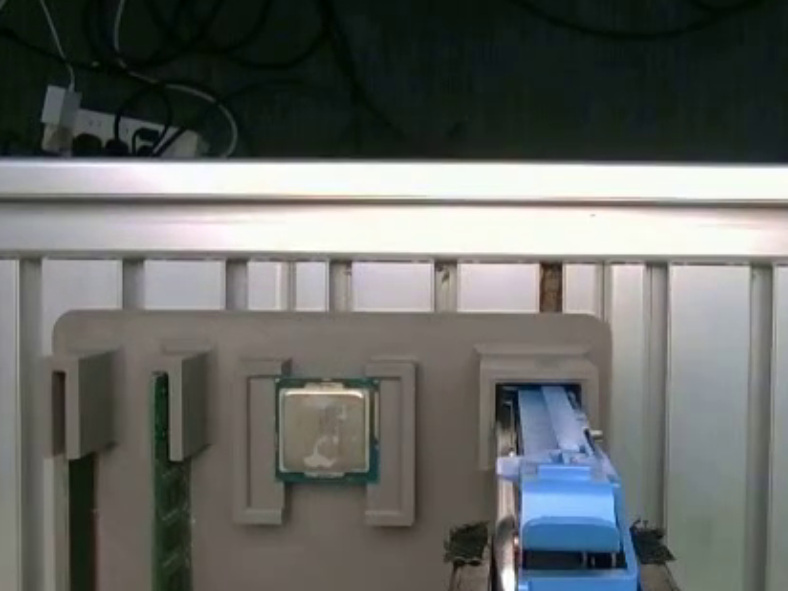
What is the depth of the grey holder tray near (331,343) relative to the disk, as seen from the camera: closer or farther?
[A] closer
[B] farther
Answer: [B] farther
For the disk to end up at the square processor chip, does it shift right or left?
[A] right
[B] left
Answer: [B] left
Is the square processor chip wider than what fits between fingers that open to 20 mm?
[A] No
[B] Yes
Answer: [B] Yes
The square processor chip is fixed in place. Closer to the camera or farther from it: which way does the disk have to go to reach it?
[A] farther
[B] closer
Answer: [A] farther
